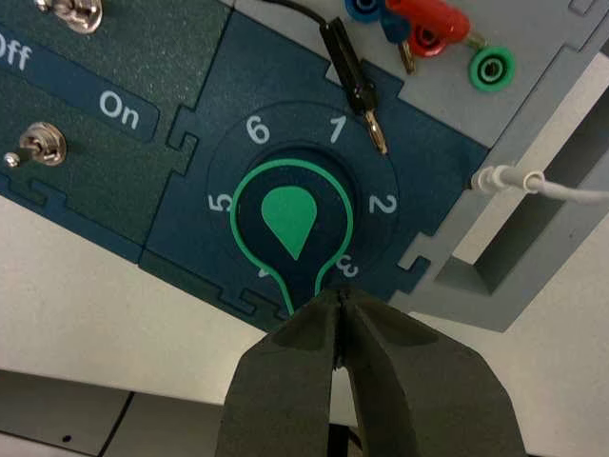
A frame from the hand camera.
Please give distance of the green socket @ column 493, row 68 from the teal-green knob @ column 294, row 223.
It's about 8.2 cm.
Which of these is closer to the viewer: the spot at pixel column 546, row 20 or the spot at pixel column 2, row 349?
Going with the spot at pixel column 546, row 20.
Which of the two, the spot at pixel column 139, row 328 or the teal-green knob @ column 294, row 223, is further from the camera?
It would be the spot at pixel column 139, row 328.
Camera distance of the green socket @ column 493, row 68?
It's about 12.9 cm away.
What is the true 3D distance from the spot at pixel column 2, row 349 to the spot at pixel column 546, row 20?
Approximately 41.4 cm.
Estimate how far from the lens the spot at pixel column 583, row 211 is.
13.9 cm, roughly.
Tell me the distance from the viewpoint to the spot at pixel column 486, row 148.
Maybe 13.7 cm.
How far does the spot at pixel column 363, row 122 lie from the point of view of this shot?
It's about 14.0 cm away.
